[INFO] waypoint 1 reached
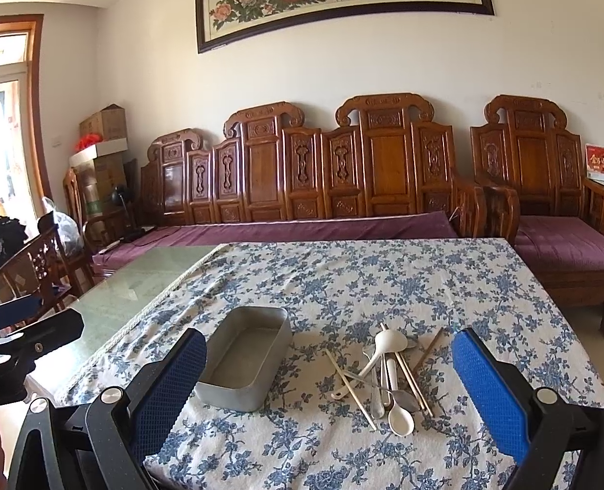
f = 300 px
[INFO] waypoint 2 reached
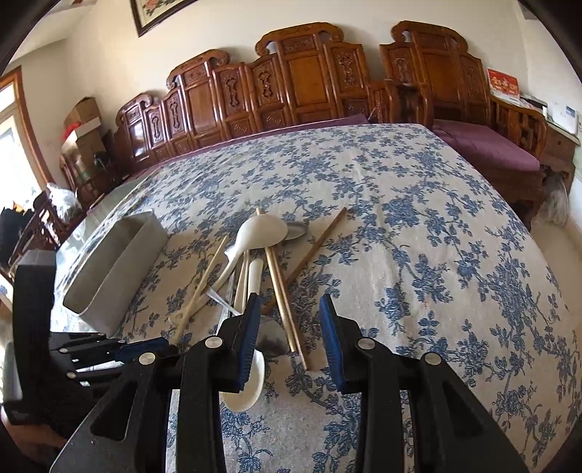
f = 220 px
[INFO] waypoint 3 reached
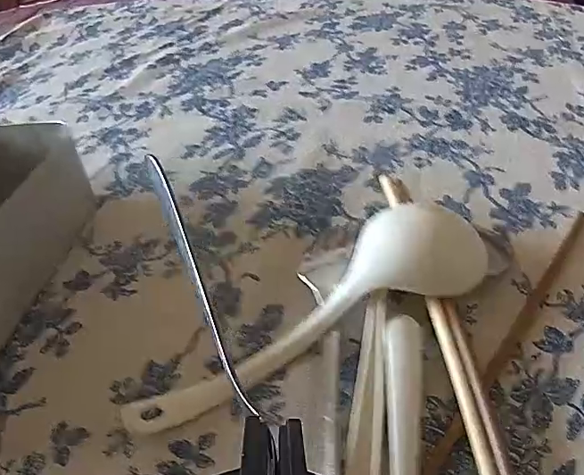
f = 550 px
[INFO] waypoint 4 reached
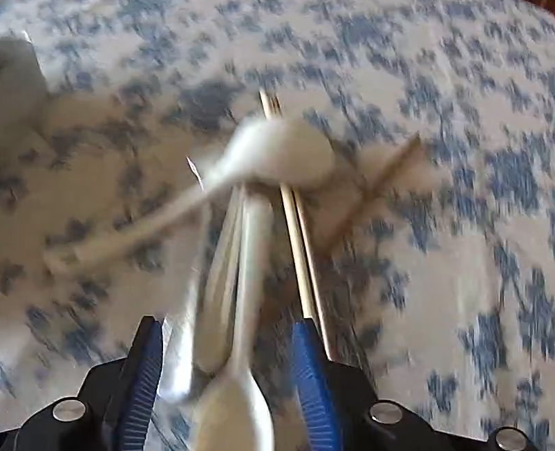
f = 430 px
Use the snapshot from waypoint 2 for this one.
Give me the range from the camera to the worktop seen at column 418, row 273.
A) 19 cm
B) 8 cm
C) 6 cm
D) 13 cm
A)
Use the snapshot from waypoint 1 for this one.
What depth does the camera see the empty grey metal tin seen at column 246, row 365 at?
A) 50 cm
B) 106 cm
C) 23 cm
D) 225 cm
A)
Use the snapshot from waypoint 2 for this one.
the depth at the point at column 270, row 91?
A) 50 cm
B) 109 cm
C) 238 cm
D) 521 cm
B)
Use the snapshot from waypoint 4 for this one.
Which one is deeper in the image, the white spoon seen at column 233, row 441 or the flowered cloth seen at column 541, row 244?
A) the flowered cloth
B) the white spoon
A)
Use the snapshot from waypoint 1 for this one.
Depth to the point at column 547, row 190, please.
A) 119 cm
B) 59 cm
A)
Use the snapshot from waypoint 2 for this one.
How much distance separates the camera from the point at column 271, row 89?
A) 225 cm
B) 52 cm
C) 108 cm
C)
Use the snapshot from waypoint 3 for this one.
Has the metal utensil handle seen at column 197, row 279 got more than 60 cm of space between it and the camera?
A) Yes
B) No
B)
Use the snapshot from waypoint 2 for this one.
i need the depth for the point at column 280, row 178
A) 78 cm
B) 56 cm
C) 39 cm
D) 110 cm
C)
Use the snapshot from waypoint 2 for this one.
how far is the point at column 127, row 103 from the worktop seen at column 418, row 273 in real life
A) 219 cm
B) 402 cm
A)
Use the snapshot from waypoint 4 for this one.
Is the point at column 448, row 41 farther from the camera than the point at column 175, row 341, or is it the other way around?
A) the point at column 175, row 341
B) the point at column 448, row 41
B)
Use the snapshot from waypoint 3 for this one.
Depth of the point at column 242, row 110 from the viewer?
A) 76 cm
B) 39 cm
B)
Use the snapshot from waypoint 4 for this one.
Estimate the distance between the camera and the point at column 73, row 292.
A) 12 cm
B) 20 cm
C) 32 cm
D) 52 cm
B)
